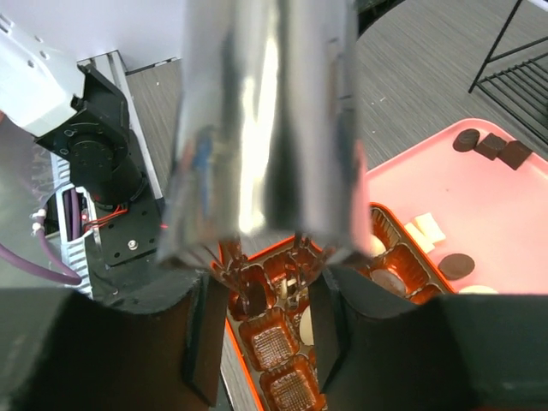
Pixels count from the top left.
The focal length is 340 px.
Prompt: Should the camera pan left to bring the pink tray at pixel (488, 205) to the centre of the shot?
Response: No.

Prompt: Suppose the pink tray at pixel (488, 205) moved straight down the image without any sideways drift. Would it end up in the right half of the frame?
Response: Yes.

